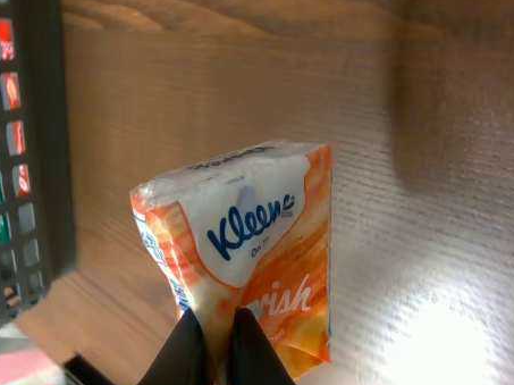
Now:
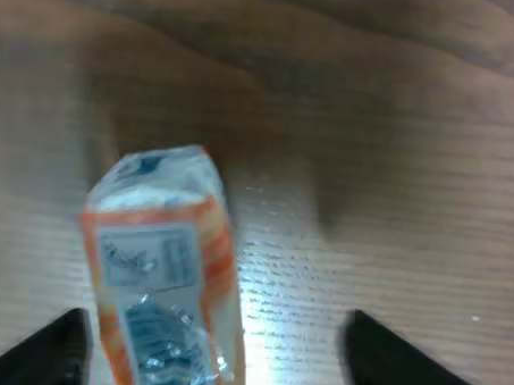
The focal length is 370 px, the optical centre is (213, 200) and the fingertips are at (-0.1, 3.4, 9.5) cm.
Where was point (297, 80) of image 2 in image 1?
[481, 29]
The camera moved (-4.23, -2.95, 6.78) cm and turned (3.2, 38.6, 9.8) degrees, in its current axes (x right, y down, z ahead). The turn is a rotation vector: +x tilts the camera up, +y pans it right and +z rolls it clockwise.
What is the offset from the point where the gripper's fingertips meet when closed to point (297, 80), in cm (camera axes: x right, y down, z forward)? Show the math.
Same point in image 1: (481, 29)
Lens distortion: small
Corrected for the turn = (481, 29) rotated by (-3.2, -38.6, -9.8) degrees = (171, 65)
Disparity in x = 171 − 297 = -126 px
Pixels from centre = 171 − 213 = -42 px
Depth = (focal length × move right − pixels from centre × move ahead) / disparity = (370 × (-4.23) − (-42) × 6.78) / (-126) = (-1565.1 − (-284.76)) / (-126) = -1280.34 / (-126) = 10.2 cm
Right of the camera = (x − centre x) × depth / focal length = (297 − 213) × 10.2 / 370 = 2.3 cm
Down from the camera = (y − centre y) × depth / focal length = (80 − 200) × 10.2 / 370 = -3.3 cm
Offset = (right, down, depth) − fingertips = (2.3, -3.3, 10.2) − (-0.1, 3.4, 9.5) = (2.4, -6.7, 0.7) cm
If I closed now, would that point be between the fingertips? no
